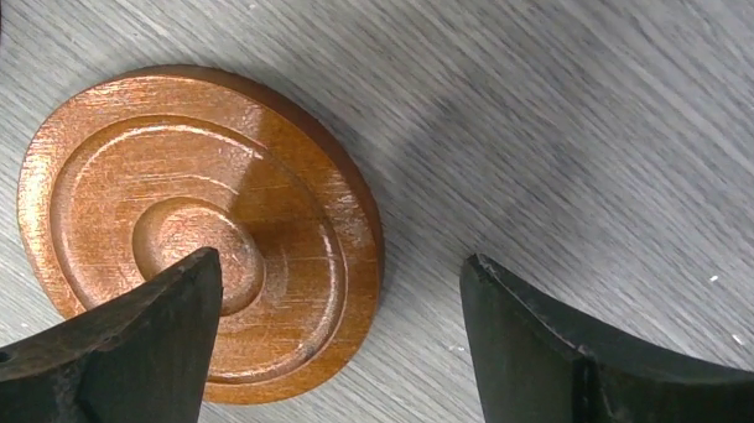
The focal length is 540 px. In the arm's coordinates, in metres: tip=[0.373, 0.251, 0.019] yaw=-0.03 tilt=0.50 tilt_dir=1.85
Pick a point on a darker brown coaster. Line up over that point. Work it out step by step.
Darker brown coaster: pixel (183, 162)
Going straight down, the gripper lands at: (339, 264)
Error right in the picture ~ -0.041 m
Error up in the picture ~ 0.029 m
Picture right, in the arm's axes = (cos(yaw), sin(yaw)) = (cos(-0.03), sin(-0.03)) = (1.000, -0.030)
Picture up, in the arm's axes = (-sin(yaw), cos(yaw)) = (0.030, 1.000)
Move = error right * picture right + error up * picture up = -0.041 * (1.000, -0.030) + 0.029 * (0.030, 1.000) = (-0.040, 0.030) m
Target = tip + move = (0.373, 0.251) + (-0.040, 0.030) = (0.333, 0.281) m
Length of the move = sqrt((-0.040)**2 + 0.030**2) = 0.050 m
Lined up before the move (within 0.02 m)? 0.050 >= 0.02, so no
